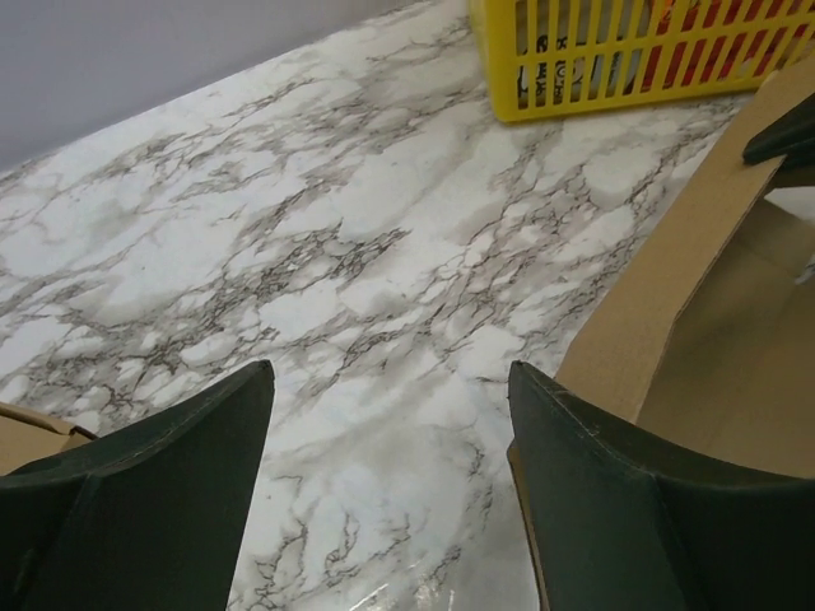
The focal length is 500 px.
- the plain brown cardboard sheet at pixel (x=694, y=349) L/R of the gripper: right
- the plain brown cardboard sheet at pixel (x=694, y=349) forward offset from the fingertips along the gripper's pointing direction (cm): 9
